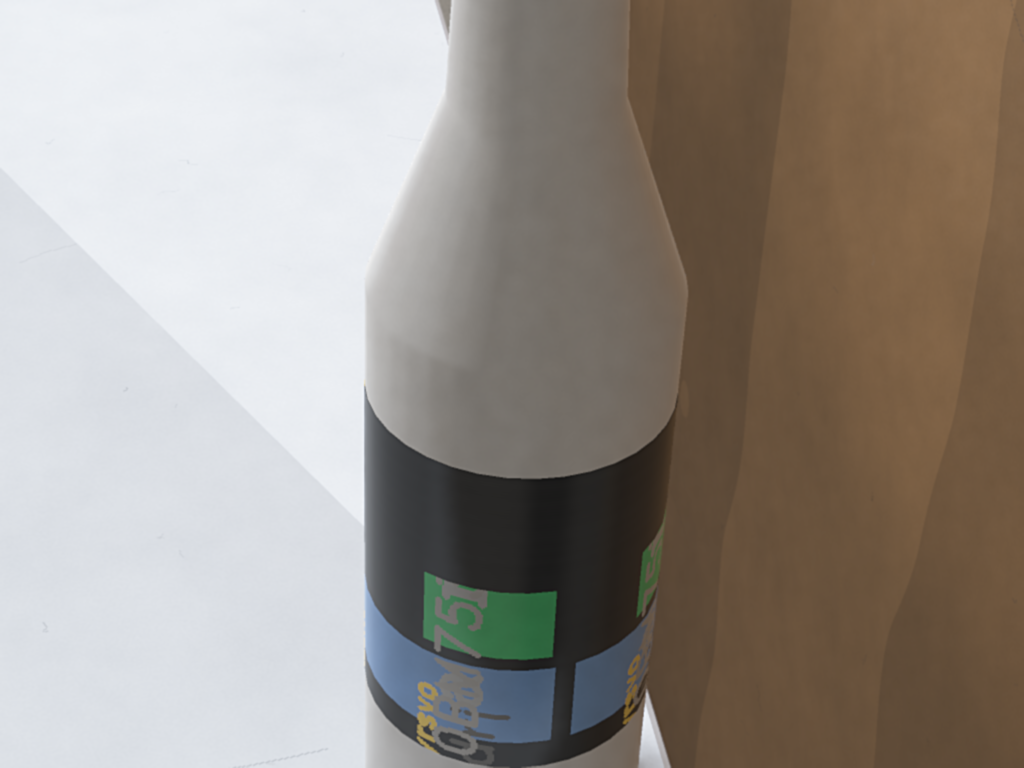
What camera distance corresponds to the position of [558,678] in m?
0.430

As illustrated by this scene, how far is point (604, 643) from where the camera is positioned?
43.1cm

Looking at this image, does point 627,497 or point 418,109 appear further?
point 418,109

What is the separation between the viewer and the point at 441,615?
0.422 metres

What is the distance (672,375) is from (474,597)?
0.057 meters

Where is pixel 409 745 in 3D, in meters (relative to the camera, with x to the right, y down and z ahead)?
(-0.021, 0.074, 0.450)

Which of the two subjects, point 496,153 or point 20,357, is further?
point 20,357

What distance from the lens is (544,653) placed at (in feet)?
1.393

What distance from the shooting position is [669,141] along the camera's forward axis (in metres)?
1.026

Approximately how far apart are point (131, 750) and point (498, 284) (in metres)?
0.175

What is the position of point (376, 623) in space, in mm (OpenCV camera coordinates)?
(-27, 48, 442)

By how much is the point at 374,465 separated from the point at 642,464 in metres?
0.051

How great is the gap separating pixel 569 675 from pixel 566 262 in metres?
0.093

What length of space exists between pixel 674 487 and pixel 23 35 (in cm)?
42.5

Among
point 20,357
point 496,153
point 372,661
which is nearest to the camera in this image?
point 496,153

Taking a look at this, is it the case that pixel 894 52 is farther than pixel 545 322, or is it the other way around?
pixel 894 52

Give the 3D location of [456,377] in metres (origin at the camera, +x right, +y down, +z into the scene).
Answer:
(-0.010, -0.001, 0.388)

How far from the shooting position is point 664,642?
1111 mm

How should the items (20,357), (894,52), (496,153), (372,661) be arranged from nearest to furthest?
(496,153) → (372,661) → (20,357) → (894,52)

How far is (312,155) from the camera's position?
709 millimetres

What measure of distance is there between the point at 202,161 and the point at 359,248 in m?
0.071

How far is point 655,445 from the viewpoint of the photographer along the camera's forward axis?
0.410 meters

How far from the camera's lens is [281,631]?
0.530 metres
